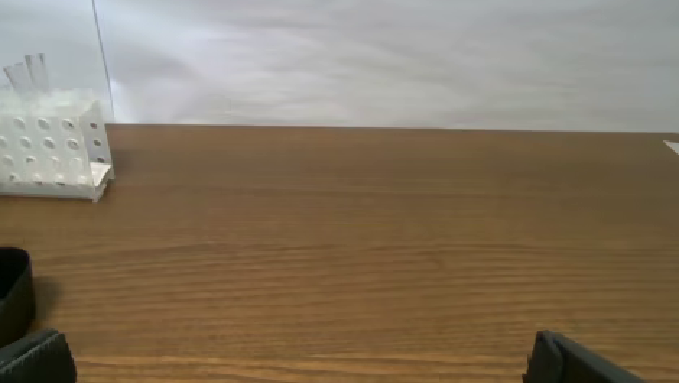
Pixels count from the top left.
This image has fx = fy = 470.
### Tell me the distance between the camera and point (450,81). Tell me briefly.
Looks like 63.2 cm.

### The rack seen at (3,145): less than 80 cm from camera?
yep

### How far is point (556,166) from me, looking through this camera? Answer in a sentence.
It's roughly 59.3 cm from the lens.

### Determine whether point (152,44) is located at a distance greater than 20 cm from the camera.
yep

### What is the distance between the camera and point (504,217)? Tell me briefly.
Somewhere near 48.2 cm.

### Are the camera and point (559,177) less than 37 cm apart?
nope

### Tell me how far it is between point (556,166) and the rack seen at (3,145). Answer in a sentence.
I get 59.7 cm.

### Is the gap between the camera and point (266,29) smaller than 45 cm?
nope

